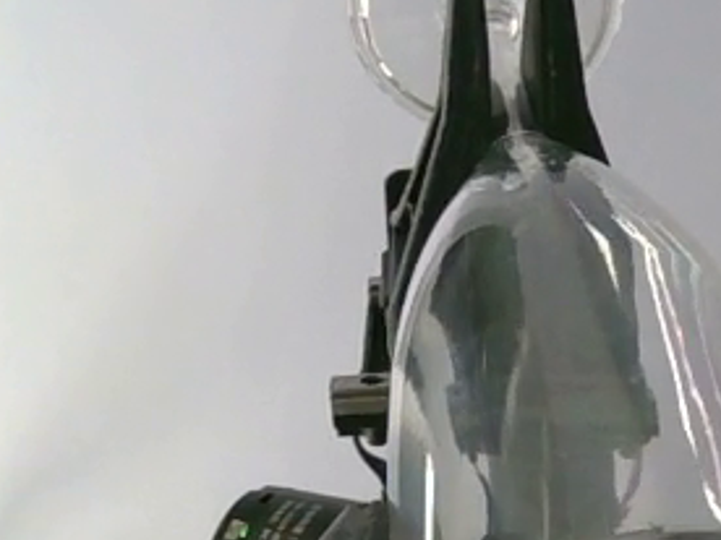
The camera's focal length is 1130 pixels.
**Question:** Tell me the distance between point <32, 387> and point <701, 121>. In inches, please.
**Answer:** 20 inches

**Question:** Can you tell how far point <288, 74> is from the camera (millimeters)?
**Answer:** 757 millimeters

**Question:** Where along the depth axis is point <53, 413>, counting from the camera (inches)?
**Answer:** 33 inches

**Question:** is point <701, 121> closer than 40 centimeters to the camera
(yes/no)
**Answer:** No

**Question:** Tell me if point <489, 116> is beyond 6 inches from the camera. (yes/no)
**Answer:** Yes

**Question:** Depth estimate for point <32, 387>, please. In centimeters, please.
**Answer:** 85 centimeters

